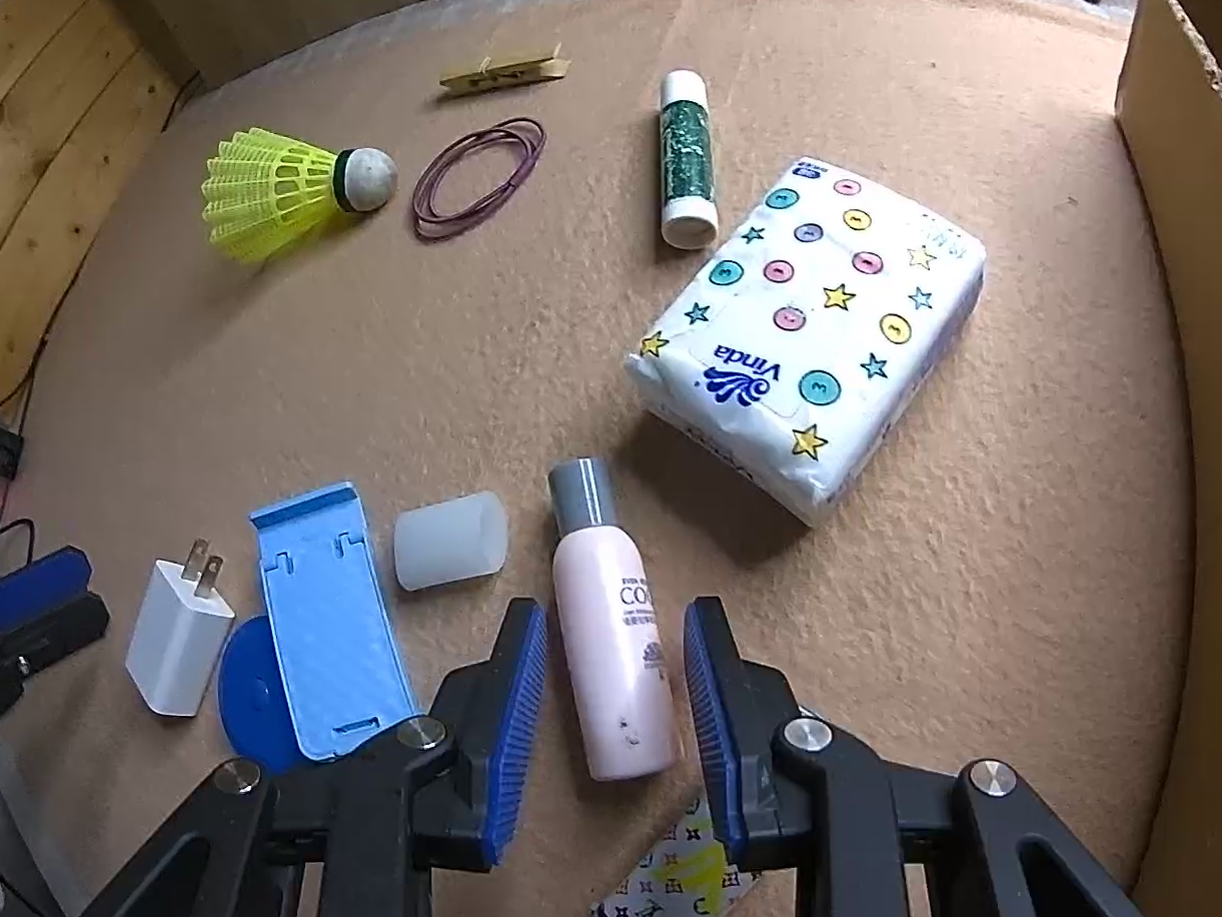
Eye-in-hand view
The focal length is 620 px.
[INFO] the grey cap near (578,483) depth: 14 cm
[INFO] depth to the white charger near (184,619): 17 cm
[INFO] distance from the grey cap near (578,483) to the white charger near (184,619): 15 cm
